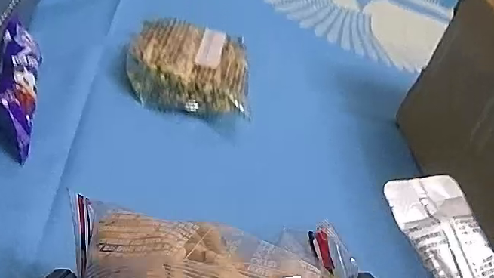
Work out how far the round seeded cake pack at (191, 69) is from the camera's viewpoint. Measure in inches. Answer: Around 13.9 inches.
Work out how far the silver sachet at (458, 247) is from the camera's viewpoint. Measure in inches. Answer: Around 7.4 inches.
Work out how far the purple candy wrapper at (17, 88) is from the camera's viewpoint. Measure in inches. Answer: Around 11.3 inches.
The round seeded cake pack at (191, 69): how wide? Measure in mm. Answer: Around 83 millimetres.
